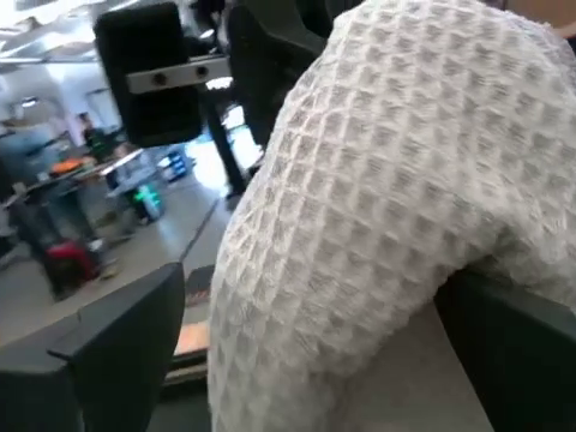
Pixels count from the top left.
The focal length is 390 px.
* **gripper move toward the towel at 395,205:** 1.5 cm to the right / 3.0 cm up / 1.9 cm back
